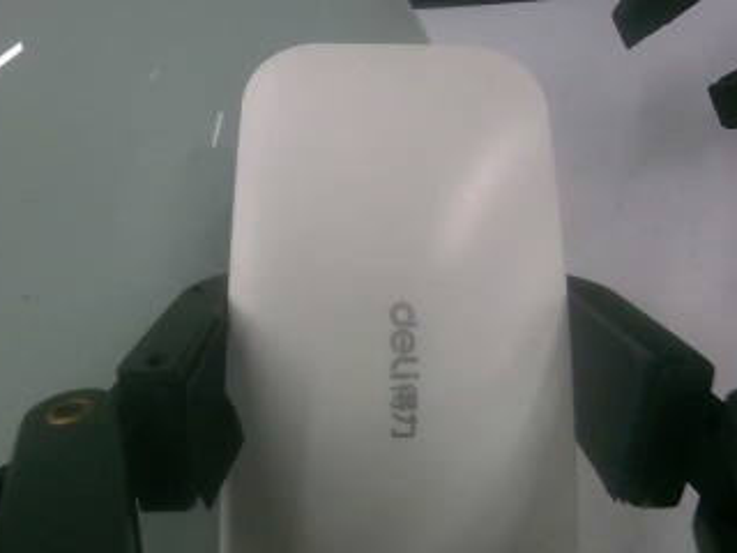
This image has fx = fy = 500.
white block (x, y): (x=397, y=286)
